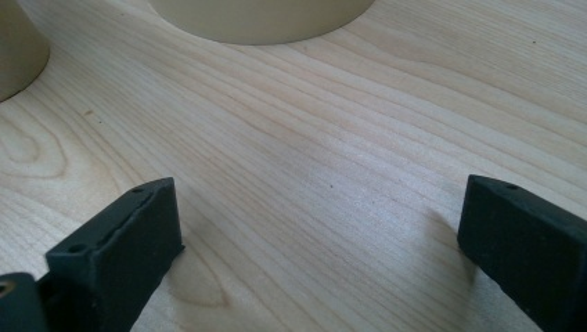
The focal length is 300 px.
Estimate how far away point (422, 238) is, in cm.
9.8
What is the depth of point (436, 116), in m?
0.121
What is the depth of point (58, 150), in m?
0.113
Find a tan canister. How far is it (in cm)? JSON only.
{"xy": [251, 22], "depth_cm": 13.0}
